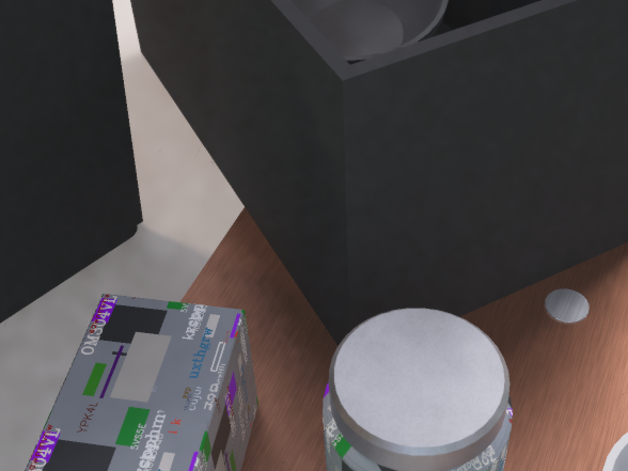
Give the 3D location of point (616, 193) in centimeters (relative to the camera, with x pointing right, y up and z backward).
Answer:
(15.1, 2.1, -48.3)

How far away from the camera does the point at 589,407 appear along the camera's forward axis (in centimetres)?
44.7

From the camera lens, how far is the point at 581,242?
49.7 centimetres

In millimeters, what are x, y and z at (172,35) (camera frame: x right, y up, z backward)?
(-81, 115, -561)

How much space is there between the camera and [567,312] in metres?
0.484

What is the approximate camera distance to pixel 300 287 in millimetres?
503

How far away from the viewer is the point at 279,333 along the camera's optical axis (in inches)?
19.13

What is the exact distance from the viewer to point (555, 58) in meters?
0.395

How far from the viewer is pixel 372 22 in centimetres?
60.2

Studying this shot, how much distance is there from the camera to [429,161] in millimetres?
400

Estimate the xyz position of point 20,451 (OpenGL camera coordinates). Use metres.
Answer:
(-0.134, -0.099, -0.446)

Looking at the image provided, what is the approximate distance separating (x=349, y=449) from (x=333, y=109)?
0.412 feet

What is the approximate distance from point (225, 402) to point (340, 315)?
0.283ft

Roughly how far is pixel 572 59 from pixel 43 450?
0.856ft

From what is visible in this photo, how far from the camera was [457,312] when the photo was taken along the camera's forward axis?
485 mm
